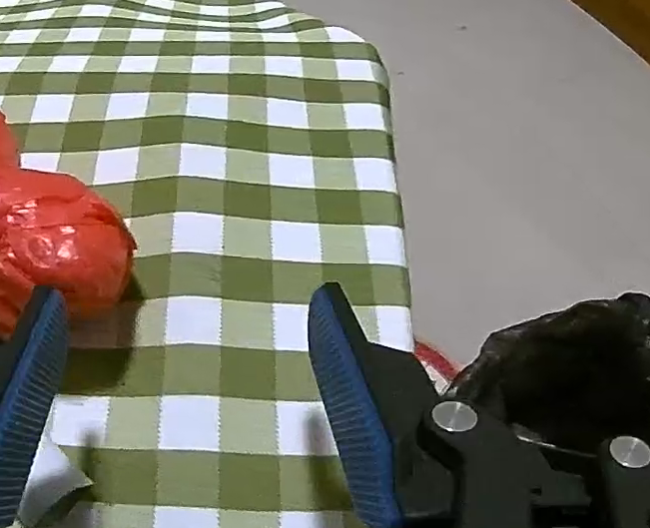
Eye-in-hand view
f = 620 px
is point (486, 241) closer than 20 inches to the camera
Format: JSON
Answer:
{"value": false}
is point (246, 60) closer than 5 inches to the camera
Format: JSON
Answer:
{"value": false}
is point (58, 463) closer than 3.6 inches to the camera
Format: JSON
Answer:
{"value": false}
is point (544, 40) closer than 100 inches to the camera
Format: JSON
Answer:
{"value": true}
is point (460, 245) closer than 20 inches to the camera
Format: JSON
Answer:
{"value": false}
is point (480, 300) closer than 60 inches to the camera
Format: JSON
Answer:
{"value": true}
